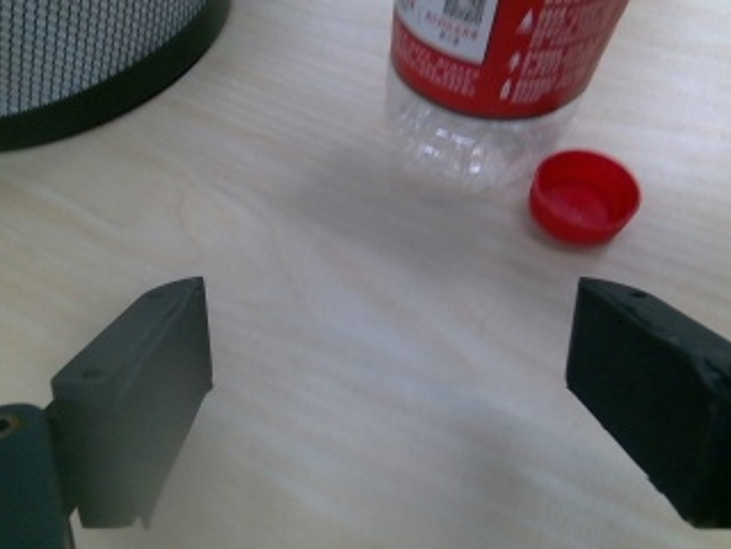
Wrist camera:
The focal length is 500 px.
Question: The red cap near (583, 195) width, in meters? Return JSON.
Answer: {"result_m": 0.035}

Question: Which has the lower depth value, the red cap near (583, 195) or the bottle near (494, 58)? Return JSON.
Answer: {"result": "bottle"}

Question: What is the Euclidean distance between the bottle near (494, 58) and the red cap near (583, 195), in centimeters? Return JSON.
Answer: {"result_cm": 6.7}

